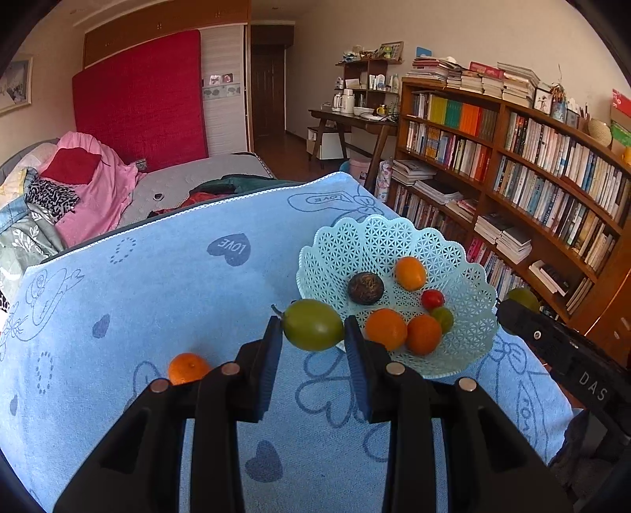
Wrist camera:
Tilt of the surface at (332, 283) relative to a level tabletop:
40°
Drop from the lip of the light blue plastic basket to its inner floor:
51 millimetres
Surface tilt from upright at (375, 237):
37°
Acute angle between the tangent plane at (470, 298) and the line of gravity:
43°
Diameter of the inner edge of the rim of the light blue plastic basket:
205 millimetres
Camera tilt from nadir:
49°
